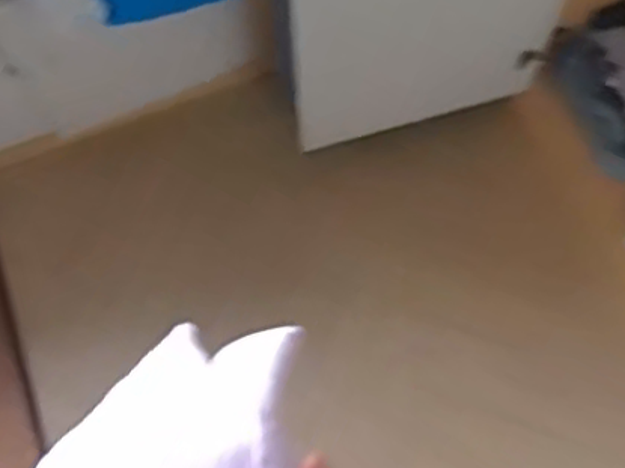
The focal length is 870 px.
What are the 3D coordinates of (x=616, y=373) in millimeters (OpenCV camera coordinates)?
(486, 218, 1442)

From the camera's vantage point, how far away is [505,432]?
4.846 ft

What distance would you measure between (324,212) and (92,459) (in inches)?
41.47

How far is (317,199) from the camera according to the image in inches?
59.64

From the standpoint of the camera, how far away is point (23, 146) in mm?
1489

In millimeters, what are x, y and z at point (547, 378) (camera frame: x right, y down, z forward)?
(384, 230, 1474)

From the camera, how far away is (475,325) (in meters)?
1.509

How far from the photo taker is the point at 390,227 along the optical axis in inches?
59.92

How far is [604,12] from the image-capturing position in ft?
4.691

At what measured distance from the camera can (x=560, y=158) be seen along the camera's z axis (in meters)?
1.467

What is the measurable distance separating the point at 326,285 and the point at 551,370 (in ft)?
1.302

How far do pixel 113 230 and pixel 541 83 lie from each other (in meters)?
0.789

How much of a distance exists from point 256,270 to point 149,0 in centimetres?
54.3

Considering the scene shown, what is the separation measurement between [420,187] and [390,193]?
0.053 m

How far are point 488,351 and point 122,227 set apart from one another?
0.665 m

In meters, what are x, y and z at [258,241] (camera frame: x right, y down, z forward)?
(-0.095, 0.009, 1.522)

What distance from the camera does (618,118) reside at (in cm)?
142.7

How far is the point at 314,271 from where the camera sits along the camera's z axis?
1.528 m
